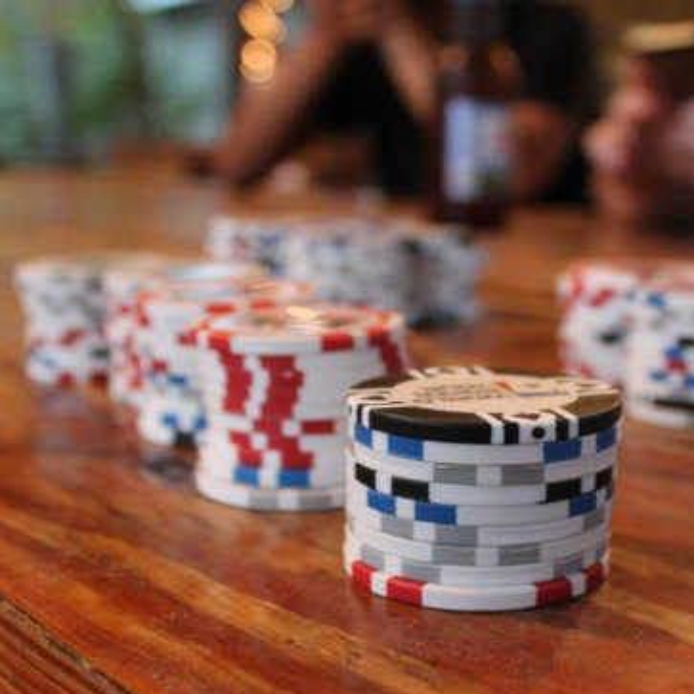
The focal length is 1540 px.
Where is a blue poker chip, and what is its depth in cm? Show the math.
Position in the image: (486, 452)
Opposite edges: (352, 438), (614, 446)
Apparent span = √((614 - 352)² + (446 - 438)²) = 262 px
Actual span ≈ 3.8 cm
Depth = focal length × actual span / apparent span = 1540 × 3.8 / 262 = 22.3 cm
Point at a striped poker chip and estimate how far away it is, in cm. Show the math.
Position in the image: (484, 406)
Opposite edges: (348, 404), (620, 408)
Apparent span = √((620 - 348)² + (408 - 404)²) = 272 px
Actual span ≈ 4.1 cm
Depth = focal length × actual span / apparent span = 1540 × 4.1 / 272 = 23.2 cm
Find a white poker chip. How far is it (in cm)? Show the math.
Position in the image: (484, 469)
Opposite edges: (352, 457), (612, 465)
Apparent span = √((612 - 352)² + (465 - 457)²) = 260 px
Actual span ≈ 3.8 cm
Depth = focal length × actual span / apparent span = 1540 × 3.8 / 260 = 22.5 cm
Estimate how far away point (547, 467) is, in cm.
22.6
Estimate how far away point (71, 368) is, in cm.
33.8
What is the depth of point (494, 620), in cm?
22.6
